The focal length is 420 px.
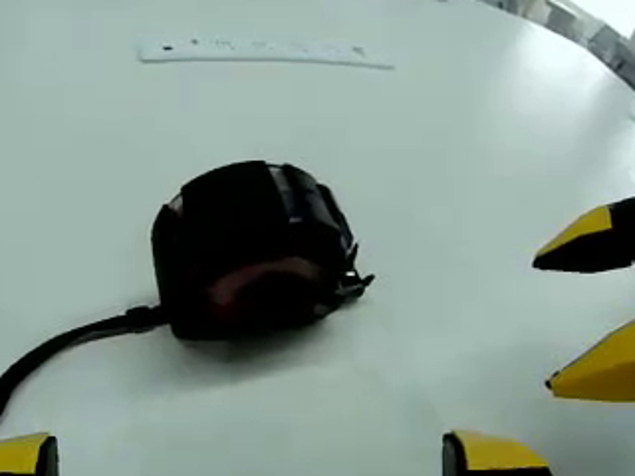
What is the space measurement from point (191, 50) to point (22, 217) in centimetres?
25.9

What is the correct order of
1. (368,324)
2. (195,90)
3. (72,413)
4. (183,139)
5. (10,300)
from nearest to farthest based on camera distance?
(72,413), (10,300), (368,324), (183,139), (195,90)

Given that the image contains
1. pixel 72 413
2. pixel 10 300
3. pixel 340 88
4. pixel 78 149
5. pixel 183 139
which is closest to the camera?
pixel 72 413

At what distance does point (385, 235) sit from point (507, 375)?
0.416 feet

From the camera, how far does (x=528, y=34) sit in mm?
1038

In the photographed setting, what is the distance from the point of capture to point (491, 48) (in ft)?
2.409

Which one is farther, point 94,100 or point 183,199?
point 94,100

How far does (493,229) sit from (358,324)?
6.58 inches

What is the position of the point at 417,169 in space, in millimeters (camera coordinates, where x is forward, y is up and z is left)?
(353, 58, -87)

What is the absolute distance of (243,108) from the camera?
34.3cm

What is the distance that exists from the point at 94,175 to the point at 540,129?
0.554 m

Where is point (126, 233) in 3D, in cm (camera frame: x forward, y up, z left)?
(22.9, 0.3, 11.2)

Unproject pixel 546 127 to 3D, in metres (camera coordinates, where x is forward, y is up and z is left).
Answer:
(0.539, 0.159, -0.342)

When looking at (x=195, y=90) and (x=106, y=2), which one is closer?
(x=195, y=90)

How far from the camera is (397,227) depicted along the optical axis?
298mm

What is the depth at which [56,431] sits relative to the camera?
149 mm

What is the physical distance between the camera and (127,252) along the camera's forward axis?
0.222 metres

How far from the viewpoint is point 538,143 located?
0.488 meters

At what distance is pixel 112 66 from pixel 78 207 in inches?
7.42

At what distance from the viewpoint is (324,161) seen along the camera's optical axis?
0.323 meters

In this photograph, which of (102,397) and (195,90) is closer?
(102,397)

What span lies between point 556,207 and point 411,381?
0.289 meters

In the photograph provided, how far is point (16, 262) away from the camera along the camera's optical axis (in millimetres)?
194
